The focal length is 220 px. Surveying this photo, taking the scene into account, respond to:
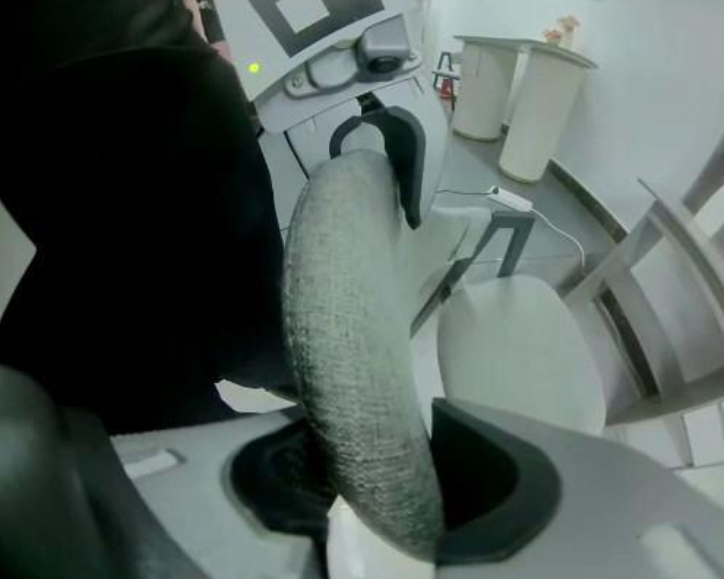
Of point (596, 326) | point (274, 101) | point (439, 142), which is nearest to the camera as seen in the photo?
point (274, 101)

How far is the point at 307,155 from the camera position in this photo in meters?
0.127

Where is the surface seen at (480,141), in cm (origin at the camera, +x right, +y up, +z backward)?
(96.9, 127.9, -148.9)

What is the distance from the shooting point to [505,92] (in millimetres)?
1163

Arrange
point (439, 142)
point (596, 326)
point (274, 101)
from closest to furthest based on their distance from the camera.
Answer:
point (274, 101) < point (439, 142) < point (596, 326)

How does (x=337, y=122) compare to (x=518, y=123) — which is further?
(x=518, y=123)

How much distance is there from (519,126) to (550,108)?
0.684ft

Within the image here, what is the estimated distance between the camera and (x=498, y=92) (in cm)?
116.4

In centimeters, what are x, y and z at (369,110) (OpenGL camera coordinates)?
(0.1, 12.4, -12.9)

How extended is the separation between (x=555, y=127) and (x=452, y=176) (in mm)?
686

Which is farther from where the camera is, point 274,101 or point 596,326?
point 596,326

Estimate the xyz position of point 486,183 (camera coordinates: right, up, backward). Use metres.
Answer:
(0.719, 0.635, -1.096)

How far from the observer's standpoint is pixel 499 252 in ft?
2.672

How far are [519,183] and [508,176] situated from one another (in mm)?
95

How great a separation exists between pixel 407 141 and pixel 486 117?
2.022 m

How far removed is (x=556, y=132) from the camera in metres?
0.798

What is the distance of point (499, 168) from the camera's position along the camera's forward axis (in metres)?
1.180

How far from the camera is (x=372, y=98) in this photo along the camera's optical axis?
0.375ft

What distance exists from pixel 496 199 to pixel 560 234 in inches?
15.23

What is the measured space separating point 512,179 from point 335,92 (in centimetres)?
152.3

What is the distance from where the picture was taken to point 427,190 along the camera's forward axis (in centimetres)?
15.6

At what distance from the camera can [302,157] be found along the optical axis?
128 mm
